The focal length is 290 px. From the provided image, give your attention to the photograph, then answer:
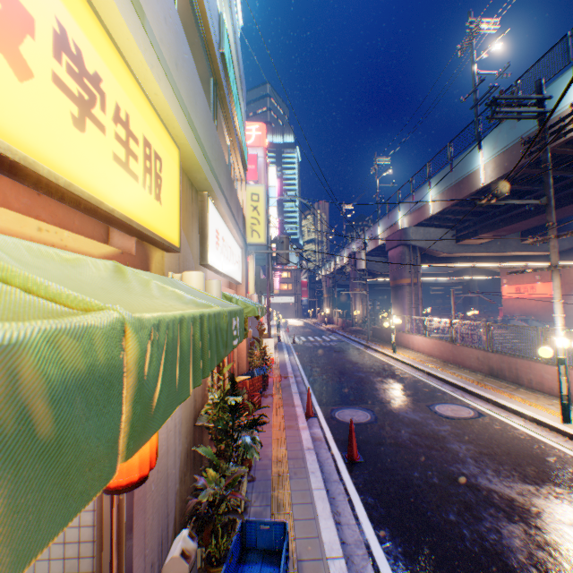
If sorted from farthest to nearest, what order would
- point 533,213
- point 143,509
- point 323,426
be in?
point 533,213 → point 323,426 → point 143,509

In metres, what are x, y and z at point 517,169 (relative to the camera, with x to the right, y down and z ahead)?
(10.96, -5.53, 13.56)

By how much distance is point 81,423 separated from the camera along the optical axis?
50 centimetres

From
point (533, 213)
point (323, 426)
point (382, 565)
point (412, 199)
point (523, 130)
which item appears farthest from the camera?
point (412, 199)

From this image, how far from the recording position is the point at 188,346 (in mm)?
1139

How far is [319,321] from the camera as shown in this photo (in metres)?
50.9

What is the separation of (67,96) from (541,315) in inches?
1575

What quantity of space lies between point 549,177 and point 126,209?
11504 millimetres

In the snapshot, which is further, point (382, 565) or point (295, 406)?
point (295, 406)

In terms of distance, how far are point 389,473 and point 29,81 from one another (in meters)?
7.29

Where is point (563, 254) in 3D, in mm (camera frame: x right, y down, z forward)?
(24255, -2782, 25078)

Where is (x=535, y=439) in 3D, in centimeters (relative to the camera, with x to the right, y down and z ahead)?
(612, 374, 703)

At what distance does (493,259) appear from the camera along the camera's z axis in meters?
24.8

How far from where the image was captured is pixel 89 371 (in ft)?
1.74

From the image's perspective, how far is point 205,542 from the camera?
9.87 feet

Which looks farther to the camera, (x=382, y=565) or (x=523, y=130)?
(x=523, y=130)

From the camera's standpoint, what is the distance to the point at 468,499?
16.3 ft

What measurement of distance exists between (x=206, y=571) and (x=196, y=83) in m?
6.53

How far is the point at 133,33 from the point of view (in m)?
2.29

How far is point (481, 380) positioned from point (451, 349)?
10.4ft

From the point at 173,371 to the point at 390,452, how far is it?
717cm

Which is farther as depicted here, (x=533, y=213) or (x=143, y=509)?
(x=533, y=213)

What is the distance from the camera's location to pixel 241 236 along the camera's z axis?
982 centimetres
